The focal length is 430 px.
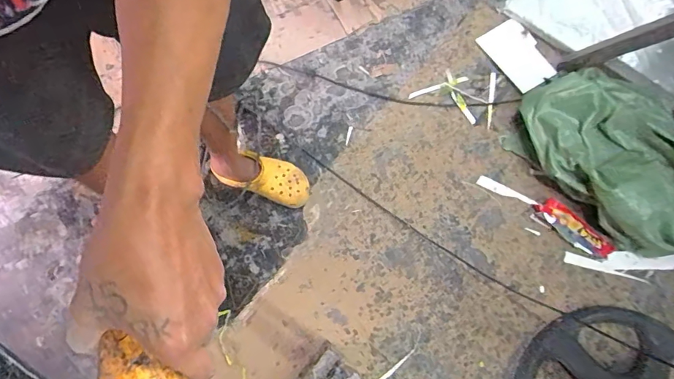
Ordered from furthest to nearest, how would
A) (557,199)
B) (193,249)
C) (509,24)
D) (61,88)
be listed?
(509,24)
(557,199)
(61,88)
(193,249)

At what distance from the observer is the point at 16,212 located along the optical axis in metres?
1.147

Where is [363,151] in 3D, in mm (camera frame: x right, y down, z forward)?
(74, -105, 1182)

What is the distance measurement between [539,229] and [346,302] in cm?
54.9

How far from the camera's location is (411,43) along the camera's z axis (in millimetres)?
1283

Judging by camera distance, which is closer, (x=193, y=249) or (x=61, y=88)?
(x=193, y=249)

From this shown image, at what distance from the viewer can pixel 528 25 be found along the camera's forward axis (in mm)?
1316

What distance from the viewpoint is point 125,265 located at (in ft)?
0.808

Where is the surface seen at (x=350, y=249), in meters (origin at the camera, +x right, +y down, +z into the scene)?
(0.035, 0.157, 1.107)

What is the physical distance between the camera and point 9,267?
1096 mm

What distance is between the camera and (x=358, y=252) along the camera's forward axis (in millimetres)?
1108

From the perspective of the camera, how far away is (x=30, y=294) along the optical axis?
107.7 centimetres

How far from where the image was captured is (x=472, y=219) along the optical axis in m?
1.146

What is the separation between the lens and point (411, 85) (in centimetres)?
124.4

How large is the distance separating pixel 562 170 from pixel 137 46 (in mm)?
1088

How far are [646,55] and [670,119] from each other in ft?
0.930

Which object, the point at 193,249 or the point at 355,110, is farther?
the point at 355,110

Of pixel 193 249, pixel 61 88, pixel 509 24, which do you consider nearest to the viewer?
pixel 193 249

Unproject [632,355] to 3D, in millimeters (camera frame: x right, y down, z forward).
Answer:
(709, 399, 1021)

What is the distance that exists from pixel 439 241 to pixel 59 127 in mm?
868

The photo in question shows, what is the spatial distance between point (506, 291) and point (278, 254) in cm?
59.0

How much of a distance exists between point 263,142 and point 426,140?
0.455 metres
